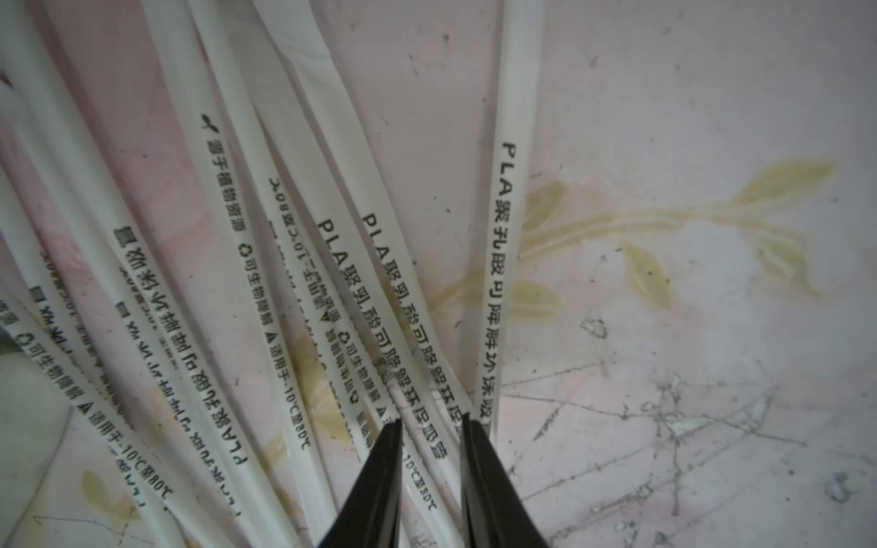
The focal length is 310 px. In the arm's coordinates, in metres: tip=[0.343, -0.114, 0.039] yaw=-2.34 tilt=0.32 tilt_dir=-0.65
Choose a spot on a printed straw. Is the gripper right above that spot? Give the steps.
Printed straw: pixel (430, 374)
Spot straight below the gripper: (435, 401)
Error right in the image ≈ -0.002 m
Error up in the image ≈ 0.011 m
Image right, in the arm's axes = (cos(yaw), sin(yaw)) = (cos(-2.34), sin(-2.34)) = (-0.696, -0.718)
Image up, in the arm's axes = (-sin(yaw), cos(yaw)) = (0.718, -0.696)
Move = error right * image right + error up * image up = -0.002 * (-0.696, -0.718) + 0.011 * (0.718, -0.696) = (0.009, -0.006) m
New position = tip + move = (0.343, -0.114) + (0.009, -0.006) = (0.352, -0.120) m
Length of the move = sqrt(0.009^2 + (-0.006)^2) = 0.011 m
Lined up (within 0.02 m)? 0.011 < 0.02, so yes
